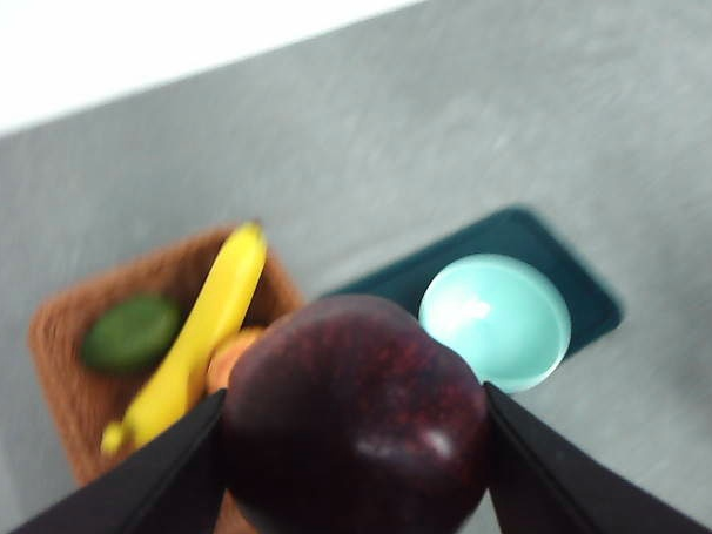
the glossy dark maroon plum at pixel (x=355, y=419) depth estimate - 0.091 m
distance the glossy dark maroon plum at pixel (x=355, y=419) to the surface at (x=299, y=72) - 0.660 m
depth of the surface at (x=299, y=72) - 0.687 m
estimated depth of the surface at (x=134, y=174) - 0.583 m
